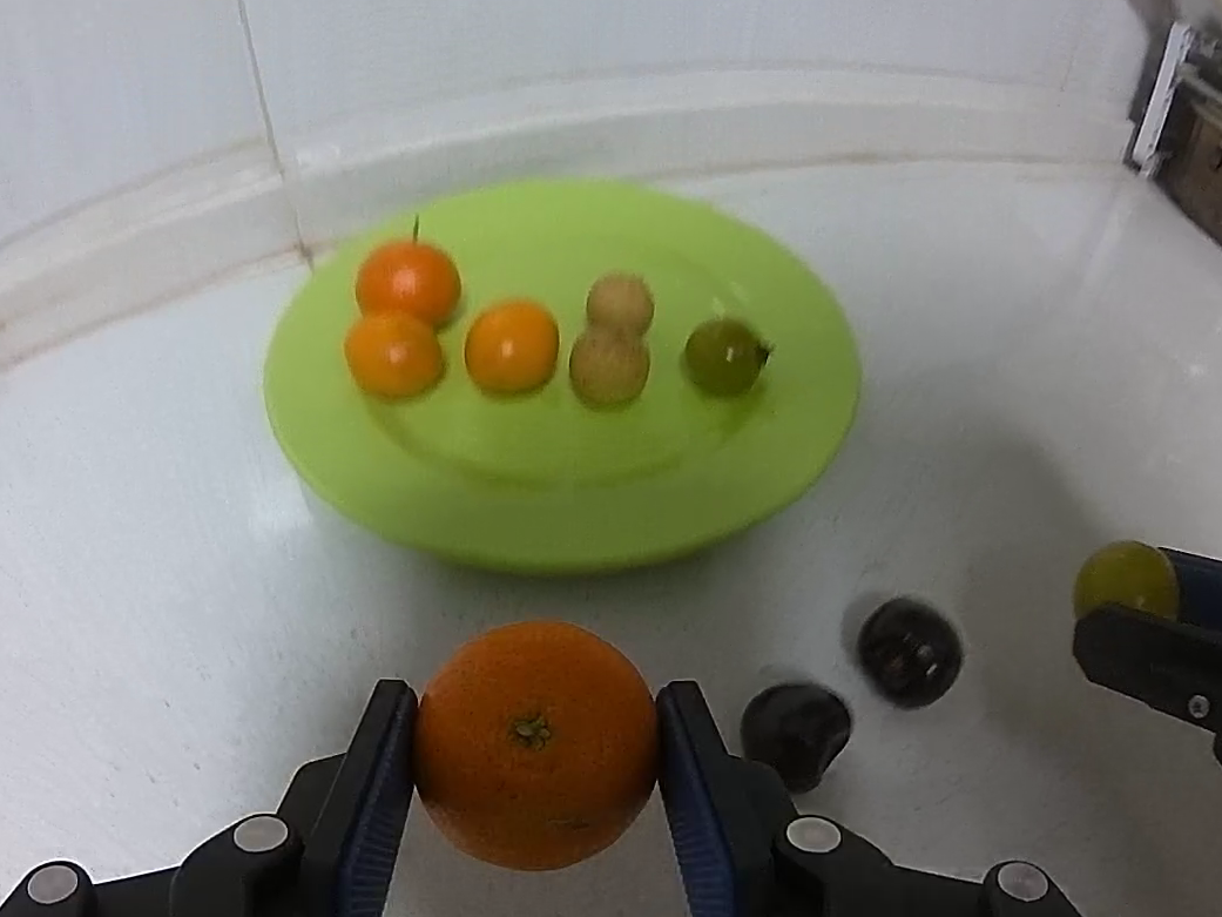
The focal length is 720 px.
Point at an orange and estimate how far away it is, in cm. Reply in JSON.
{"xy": [533, 739], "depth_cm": 9.6}
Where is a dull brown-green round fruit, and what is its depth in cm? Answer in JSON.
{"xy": [605, 363], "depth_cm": 23.0}
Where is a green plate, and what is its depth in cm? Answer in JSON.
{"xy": [520, 485], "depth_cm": 22.3}
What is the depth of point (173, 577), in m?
0.216
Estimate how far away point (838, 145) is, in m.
0.373
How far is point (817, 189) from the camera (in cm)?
35.9
